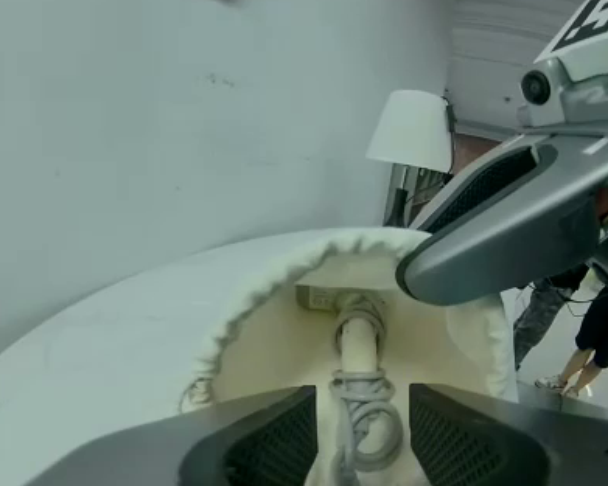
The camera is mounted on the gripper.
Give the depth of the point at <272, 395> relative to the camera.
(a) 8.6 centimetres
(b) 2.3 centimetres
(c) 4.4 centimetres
a
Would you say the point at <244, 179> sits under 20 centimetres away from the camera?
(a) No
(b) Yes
a
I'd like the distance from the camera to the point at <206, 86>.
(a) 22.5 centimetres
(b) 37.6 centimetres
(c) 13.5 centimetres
b
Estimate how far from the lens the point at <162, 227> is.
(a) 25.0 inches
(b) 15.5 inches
b
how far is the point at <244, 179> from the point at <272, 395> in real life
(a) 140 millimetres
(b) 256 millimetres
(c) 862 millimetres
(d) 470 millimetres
d
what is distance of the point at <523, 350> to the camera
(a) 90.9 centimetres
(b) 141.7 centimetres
a
